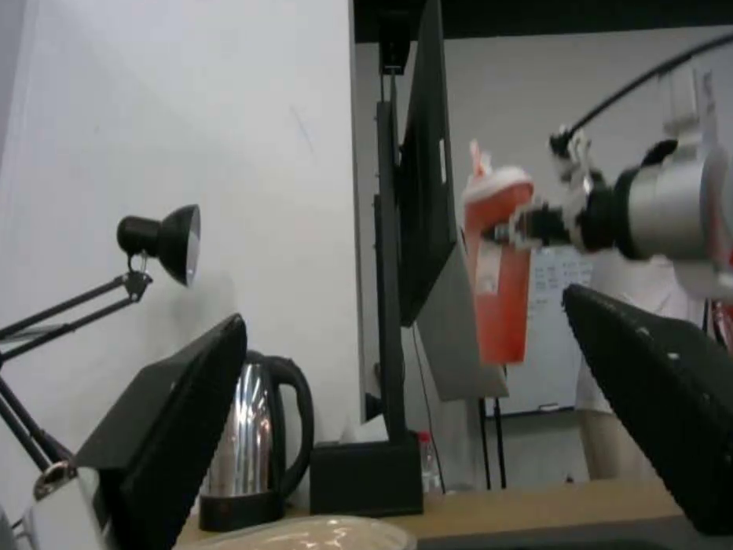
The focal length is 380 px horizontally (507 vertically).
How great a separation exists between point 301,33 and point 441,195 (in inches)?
19.96

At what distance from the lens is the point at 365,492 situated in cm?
68.3

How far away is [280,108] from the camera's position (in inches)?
38.87

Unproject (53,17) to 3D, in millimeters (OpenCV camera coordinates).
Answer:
(-853, -526, 1042)

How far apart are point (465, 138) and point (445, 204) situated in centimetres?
258.5

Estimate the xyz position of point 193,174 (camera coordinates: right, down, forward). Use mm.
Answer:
(-431, -187, 959)

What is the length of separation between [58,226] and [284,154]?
1.876 feet

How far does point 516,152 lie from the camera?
126.95 inches

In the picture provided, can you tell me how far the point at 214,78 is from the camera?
1004mm

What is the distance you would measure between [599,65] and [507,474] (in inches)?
109.60

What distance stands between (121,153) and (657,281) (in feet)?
5.236

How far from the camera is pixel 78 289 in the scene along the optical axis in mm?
922

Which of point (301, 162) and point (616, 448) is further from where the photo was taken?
point (616, 448)

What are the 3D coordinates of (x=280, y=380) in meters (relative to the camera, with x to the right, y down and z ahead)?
(-0.170, 0.156, 0.759)

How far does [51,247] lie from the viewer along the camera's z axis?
938mm

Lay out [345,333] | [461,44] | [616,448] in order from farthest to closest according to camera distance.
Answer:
[461,44]
[616,448]
[345,333]

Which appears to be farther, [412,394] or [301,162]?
[412,394]

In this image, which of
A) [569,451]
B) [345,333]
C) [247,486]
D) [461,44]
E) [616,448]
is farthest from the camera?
[461,44]

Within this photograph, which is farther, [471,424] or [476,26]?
[476,26]

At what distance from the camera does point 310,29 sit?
1027 millimetres

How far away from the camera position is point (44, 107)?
1000 mm

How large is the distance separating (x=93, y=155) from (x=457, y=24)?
330.0cm

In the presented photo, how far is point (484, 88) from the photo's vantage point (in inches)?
132.64
